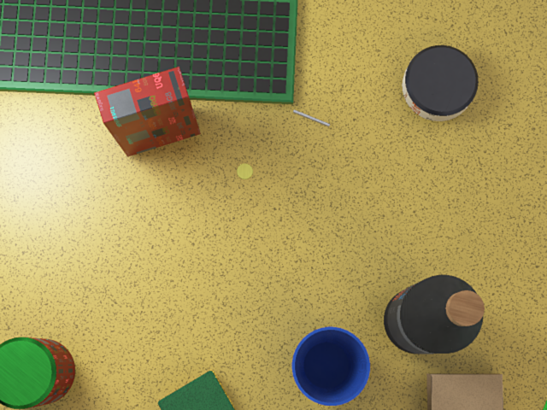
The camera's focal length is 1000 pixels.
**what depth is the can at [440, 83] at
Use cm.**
approx. 115.7 cm

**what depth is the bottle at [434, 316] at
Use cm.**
approx. 91.9 cm

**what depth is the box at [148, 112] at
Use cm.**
approx. 102.2 cm

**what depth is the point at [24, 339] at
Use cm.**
approx. 104.0 cm

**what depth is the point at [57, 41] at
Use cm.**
approx. 118.3 cm

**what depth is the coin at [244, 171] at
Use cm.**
approx. 117.5 cm

